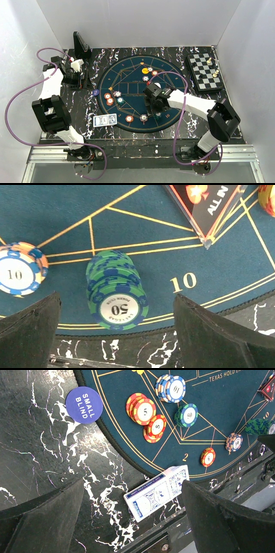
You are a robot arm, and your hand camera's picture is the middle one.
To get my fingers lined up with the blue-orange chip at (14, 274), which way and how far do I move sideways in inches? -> Left by 3.1 inches
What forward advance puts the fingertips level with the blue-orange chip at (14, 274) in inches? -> 1.0 inches
